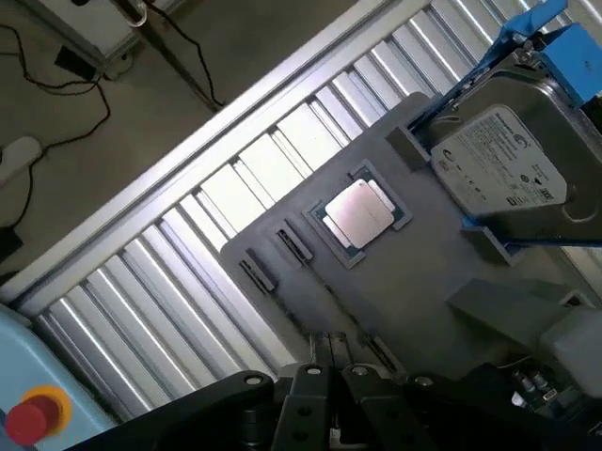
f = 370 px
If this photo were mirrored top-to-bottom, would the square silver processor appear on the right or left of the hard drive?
left

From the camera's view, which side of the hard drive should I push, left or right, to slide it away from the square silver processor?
left

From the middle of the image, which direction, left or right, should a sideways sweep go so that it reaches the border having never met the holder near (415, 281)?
left

